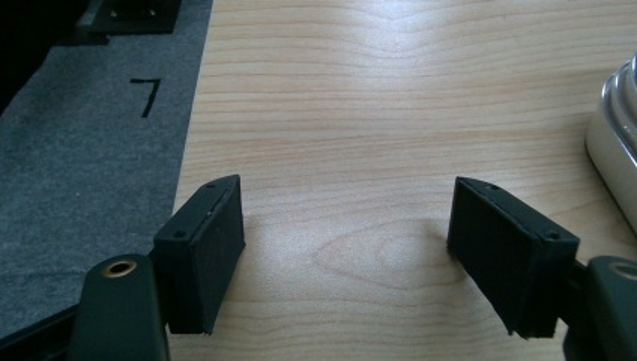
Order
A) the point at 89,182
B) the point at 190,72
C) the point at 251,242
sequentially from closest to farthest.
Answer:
the point at 251,242
the point at 89,182
the point at 190,72

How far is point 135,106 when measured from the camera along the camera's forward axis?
3.292 feet

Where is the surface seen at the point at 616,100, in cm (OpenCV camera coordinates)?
(9.7, -2.6, 10.5)

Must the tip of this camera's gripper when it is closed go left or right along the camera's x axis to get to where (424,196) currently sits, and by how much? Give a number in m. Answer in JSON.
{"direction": "right", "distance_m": 0.027}

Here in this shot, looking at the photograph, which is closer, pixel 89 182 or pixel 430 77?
pixel 430 77

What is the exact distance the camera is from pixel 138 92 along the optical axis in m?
1.031

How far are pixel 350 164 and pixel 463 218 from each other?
0.153ft

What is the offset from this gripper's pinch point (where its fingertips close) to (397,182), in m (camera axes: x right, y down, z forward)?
(0.019, -0.007, 0.003)

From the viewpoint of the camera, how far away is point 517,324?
0.068 meters

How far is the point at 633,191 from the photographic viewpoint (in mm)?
102

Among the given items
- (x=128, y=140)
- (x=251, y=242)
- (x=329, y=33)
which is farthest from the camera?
(x=128, y=140)

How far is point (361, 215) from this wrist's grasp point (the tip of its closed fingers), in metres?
0.007

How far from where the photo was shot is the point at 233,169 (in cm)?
12.0

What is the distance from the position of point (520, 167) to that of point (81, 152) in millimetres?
1096

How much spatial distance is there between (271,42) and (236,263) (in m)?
0.106

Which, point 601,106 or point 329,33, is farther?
point 329,33

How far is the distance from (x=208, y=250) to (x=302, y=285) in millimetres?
39

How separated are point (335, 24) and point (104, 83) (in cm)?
116.1

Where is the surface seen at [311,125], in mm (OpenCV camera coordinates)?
(-3, -22, 130)

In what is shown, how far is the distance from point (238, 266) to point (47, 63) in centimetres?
141.2

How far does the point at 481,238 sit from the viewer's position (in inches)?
3.09

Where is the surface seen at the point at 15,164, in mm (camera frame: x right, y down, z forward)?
(-842, -45, 899)

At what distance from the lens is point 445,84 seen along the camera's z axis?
14.1 cm

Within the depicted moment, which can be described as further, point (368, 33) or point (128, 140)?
point (128, 140)

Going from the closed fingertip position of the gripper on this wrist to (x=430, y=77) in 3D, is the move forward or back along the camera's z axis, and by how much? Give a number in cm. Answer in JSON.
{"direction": "forward", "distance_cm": 3.0}

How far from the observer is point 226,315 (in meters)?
0.095

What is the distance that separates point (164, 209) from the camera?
2.718 feet
